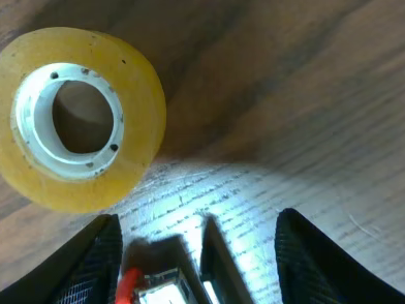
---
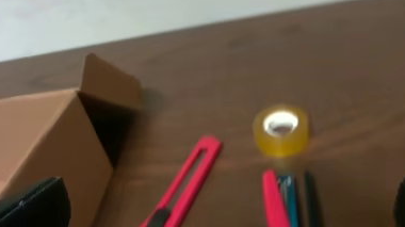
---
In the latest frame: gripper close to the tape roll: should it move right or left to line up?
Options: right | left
right
